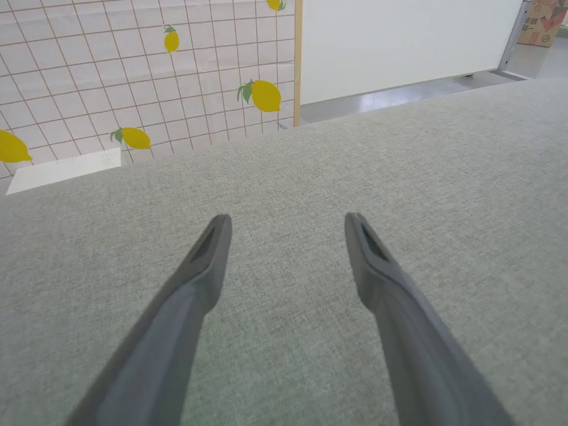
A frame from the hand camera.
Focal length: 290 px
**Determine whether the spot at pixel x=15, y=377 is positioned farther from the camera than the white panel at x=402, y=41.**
no

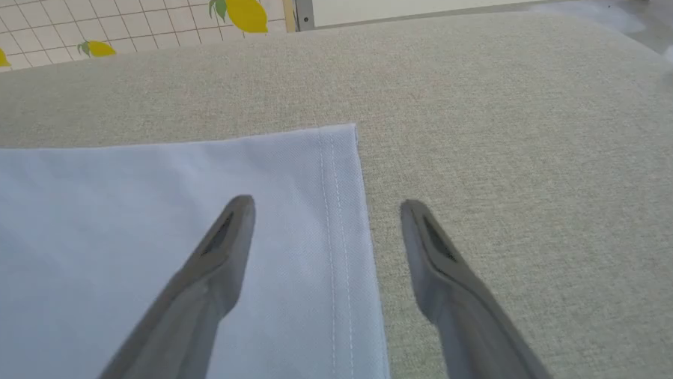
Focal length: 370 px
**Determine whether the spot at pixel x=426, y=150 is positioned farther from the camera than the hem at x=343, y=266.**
yes

